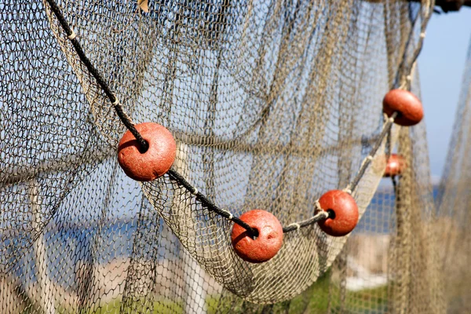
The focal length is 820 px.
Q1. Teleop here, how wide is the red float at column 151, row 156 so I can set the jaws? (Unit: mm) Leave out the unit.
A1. 85

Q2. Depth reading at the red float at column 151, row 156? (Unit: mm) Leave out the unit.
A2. 1153

